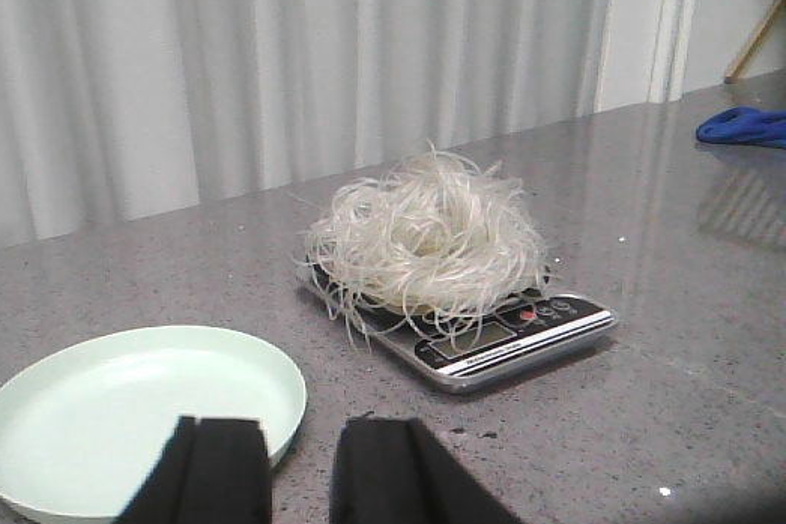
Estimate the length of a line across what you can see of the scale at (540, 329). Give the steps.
Real size ≈ 14.4 cm
Opposite edges: (393, 353), (612, 328)
Size in pixels = √((612 − 393)² + (353 − 328)²) = 220 px
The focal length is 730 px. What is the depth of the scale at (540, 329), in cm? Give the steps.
Distance = focal length × real size ÷ size in pixels = 730 × 14.4 ÷ 220 = 47.8 cm
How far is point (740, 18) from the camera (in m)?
1.188
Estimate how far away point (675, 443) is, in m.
0.397
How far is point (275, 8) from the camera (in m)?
0.803
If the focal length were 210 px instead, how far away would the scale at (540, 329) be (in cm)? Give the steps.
Distance = focal length × real size ÷ size in pixels = 210 × 14.4 ÷ 220 = 13.7 cm
